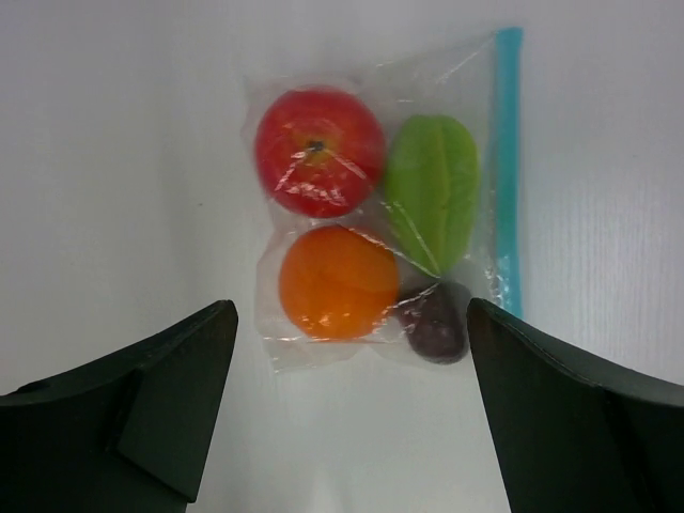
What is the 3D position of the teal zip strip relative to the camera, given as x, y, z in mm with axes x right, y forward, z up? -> (100, 255, 135)
